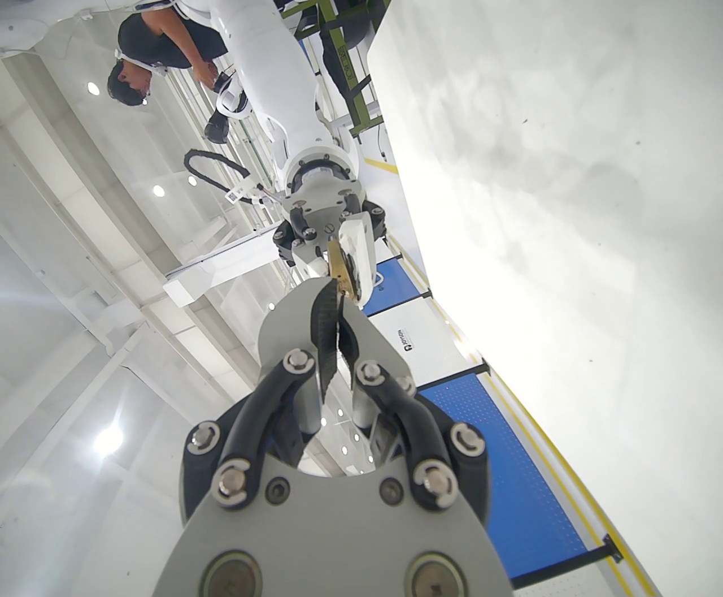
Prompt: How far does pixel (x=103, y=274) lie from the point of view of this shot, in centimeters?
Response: 327.6 cm

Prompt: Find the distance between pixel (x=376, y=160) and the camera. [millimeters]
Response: 3686 mm

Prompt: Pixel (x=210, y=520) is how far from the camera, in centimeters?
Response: 5.3 cm

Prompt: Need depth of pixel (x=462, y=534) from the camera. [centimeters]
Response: 5.0 cm

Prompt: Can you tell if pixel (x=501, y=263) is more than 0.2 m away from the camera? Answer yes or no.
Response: yes

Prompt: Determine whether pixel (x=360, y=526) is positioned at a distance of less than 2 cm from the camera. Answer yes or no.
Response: no

